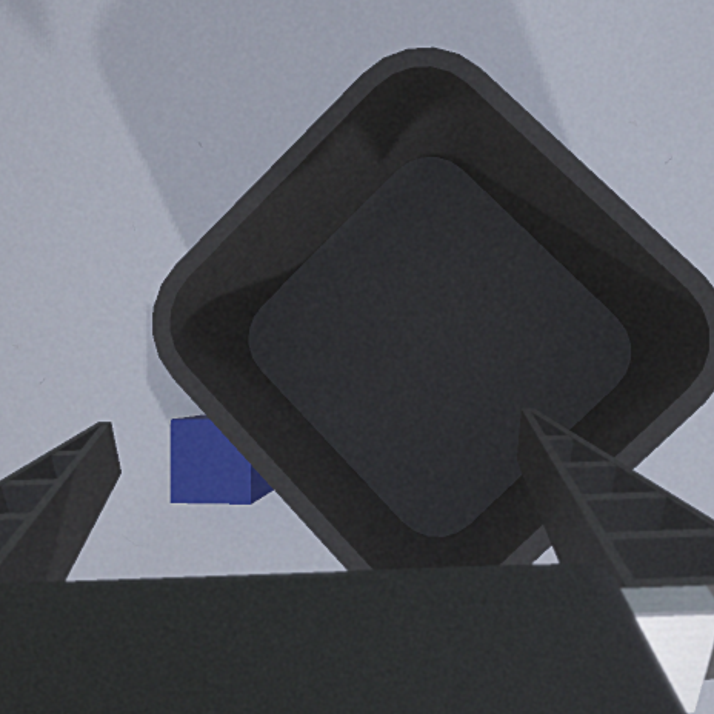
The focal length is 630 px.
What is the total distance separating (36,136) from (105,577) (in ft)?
0.663

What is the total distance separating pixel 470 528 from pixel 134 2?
274 mm

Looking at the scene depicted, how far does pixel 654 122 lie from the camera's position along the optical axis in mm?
253

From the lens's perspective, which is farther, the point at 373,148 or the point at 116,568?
the point at 116,568

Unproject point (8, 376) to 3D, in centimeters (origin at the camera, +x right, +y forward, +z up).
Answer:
(-15.8, 29.0, -0.9)

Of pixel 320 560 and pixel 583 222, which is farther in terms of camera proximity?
pixel 320 560

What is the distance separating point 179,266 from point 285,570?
14.0 centimetres

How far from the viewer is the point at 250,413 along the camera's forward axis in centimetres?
20.8

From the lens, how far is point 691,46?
9.91 inches

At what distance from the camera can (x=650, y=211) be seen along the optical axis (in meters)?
0.252

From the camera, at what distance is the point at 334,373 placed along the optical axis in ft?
0.869

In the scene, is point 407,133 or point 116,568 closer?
point 407,133

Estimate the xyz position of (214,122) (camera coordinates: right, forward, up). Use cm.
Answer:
(-6.3, 28.0, 10.4)

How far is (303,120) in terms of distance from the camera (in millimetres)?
274

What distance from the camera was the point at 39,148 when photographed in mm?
292

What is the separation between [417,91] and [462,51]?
0.080 m

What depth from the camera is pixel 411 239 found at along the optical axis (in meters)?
0.262

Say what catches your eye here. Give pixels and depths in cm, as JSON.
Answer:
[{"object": "cube", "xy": [210, 467], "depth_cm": 24.1}, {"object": "bin", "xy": [433, 319], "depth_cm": 26.0}]
